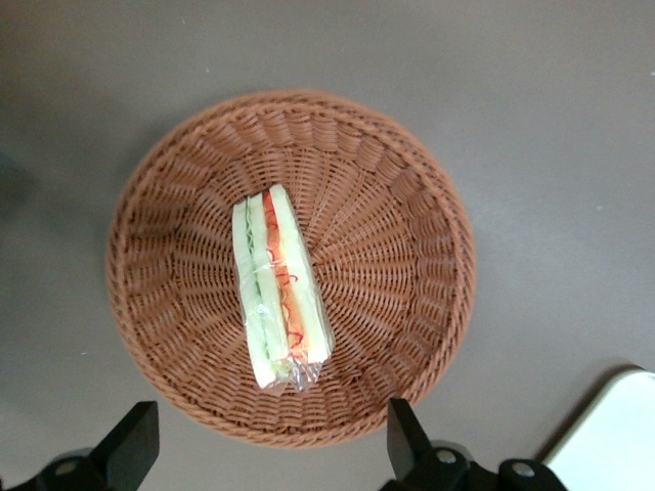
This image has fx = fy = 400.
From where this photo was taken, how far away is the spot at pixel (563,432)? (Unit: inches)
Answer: Estimated at 16.0 inches.
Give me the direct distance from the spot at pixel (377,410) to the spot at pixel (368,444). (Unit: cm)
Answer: Roughly 8.8 centimeters.
